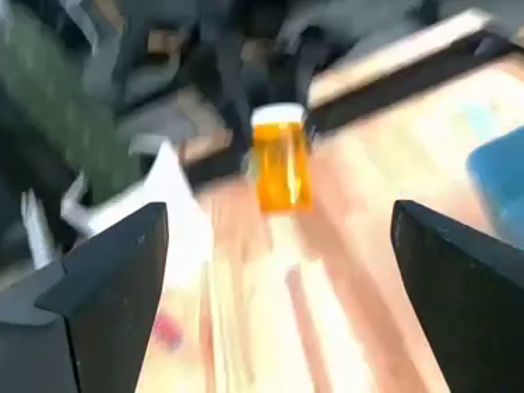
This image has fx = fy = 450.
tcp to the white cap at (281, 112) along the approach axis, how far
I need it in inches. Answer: about 7.8 in
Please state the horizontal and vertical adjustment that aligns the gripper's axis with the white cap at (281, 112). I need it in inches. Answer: 0.6 in to the right and 1.3 in down
